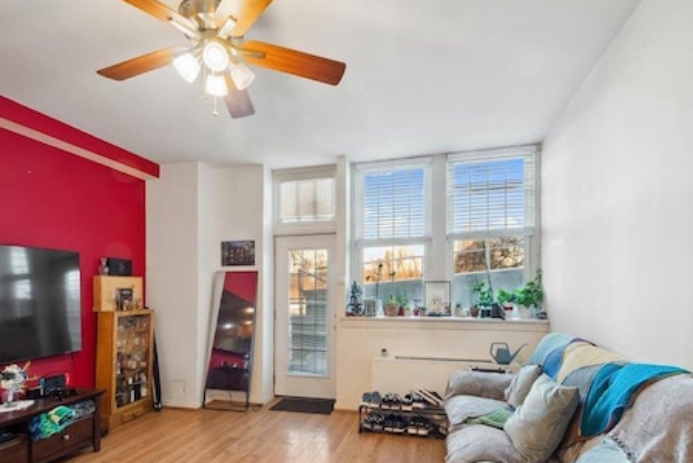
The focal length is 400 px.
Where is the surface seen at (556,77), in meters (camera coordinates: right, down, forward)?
(1.39, -1.01, 2.76)

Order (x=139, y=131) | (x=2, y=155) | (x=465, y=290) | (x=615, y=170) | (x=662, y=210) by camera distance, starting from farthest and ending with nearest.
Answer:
(x=465, y=290) > (x=139, y=131) > (x=2, y=155) > (x=615, y=170) > (x=662, y=210)

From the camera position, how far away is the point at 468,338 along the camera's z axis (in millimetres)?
3848

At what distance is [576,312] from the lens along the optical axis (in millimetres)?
2929

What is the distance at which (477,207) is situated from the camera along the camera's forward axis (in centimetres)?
426

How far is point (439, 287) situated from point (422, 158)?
141 cm

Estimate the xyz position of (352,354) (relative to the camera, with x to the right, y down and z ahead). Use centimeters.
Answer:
(6, 129, 411)

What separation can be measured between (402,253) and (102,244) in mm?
3047

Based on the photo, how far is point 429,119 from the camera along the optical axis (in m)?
3.41

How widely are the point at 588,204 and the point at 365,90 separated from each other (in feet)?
5.54

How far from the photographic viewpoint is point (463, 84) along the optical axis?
282 cm

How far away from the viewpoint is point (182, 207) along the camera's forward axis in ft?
14.4

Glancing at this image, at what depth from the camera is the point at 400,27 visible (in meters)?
2.18

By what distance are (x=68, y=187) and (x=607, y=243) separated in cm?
416

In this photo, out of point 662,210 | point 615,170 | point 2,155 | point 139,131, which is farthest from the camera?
point 139,131

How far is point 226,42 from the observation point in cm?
178

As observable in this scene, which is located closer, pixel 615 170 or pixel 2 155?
pixel 615 170

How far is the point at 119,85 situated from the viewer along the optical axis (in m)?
2.73

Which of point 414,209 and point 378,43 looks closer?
point 378,43

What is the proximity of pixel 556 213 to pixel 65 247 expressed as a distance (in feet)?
13.9

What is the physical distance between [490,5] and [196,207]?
3400mm

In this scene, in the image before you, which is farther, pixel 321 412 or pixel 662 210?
pixel 321 412

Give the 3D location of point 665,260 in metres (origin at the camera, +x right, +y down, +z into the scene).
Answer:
(1.38, 0.13, 1.77)
